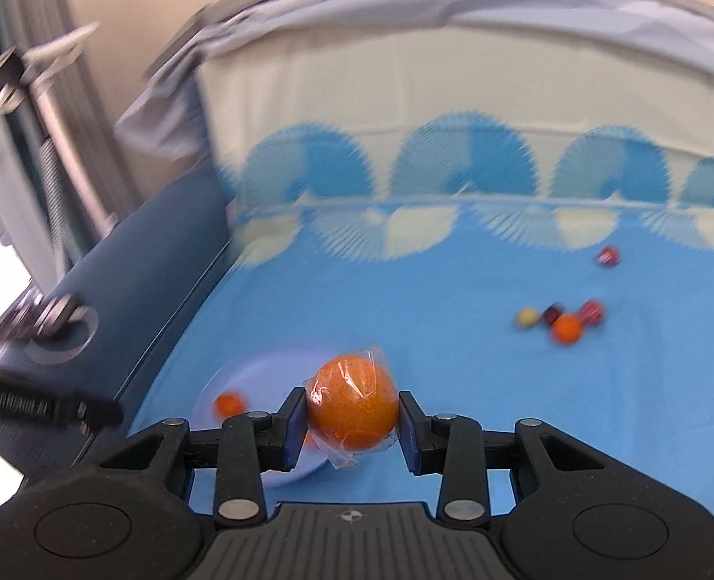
Input: Is the point at (x=487, y=201) further back in the scene than the point at (x=536, y=272)? Answer yes or no.
Output: Yes.
Input: Tell me if the point at (x=649, y=263) is nearer to the camera than 100 centimeters. Answer yes or no.
Output: Yes.
Input: I want to know how far the point at (x=530, y=187) is from the camera. Reply in plain English.
Output: Around 64.1 centimeters.
Input: The point at (x=208, y=82) or the point at (x=133, y=290), farther from camera? Reply in plain English.
Output: It's the point at (x=208, y=82).
Input: 100 centimeters: is the point at (x=619, y=240) farther than that from the camera? Answer yes or no.
Output: No.
